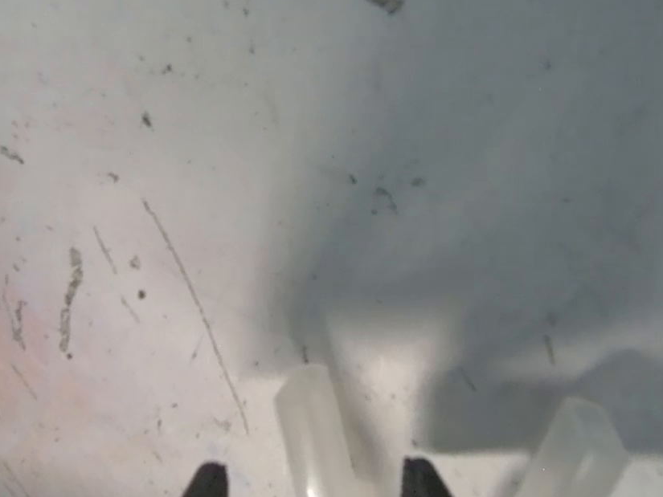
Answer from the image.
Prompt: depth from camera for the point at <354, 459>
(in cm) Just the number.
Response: 12

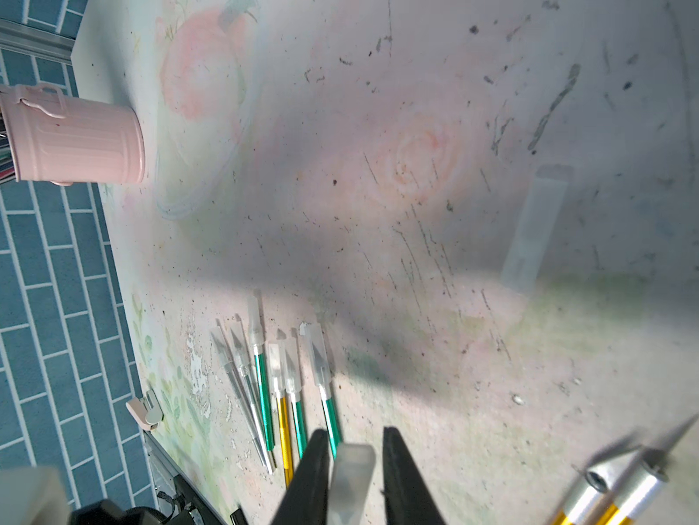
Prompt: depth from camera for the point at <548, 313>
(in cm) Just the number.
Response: 12

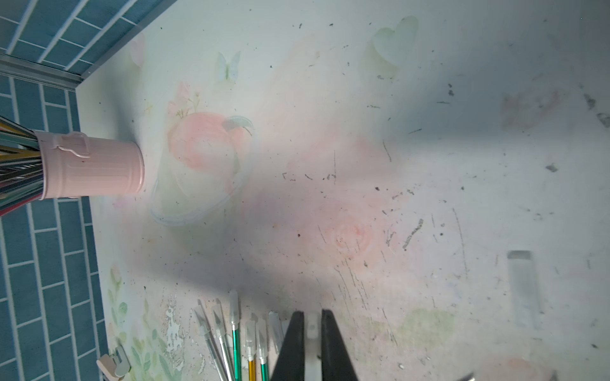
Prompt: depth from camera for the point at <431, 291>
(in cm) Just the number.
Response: 18

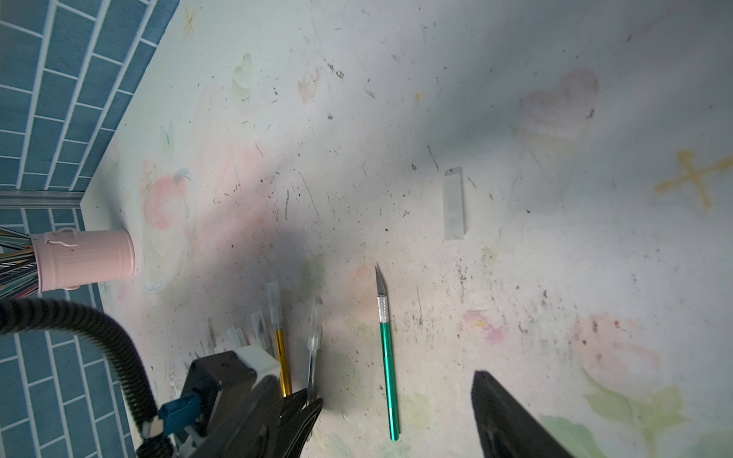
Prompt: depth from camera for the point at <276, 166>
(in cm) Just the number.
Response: 27

